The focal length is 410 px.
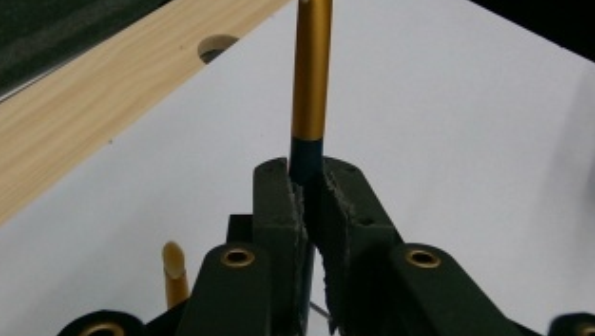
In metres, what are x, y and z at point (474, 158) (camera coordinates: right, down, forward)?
(0.141, -0.008, 0.340)

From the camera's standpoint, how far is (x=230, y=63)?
34.1cm

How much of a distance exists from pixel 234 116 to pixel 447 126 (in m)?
0.18

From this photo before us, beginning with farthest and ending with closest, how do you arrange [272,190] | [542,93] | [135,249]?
[542,93]
[135,249]
[272,190]

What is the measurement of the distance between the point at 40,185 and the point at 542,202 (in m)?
0.37

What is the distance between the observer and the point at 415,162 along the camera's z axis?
1.063 ft

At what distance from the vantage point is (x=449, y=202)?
1.014ft

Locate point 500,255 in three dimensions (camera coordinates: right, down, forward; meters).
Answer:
(0.139, 0.060, 0.293)

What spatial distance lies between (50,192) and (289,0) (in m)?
0.31

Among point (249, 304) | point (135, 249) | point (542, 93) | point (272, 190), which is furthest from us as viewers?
point (542, 93)

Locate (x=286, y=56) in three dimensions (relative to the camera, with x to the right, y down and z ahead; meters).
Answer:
(-0.011, -0.098, 0.361)

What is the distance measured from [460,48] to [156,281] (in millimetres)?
359

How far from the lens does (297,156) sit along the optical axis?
0.10m

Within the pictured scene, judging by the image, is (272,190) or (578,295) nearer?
(272,190)

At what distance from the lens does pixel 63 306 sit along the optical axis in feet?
0.70

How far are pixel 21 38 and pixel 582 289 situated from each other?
4.661ft

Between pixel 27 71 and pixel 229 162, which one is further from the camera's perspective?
pixel 27 71

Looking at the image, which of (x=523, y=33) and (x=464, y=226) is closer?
(x=464, y=226)

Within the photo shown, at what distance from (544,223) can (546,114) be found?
123mm

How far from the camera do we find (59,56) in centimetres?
116.6

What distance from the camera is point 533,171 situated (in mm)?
346

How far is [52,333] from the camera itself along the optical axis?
0.20 meters

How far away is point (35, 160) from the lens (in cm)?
27.6
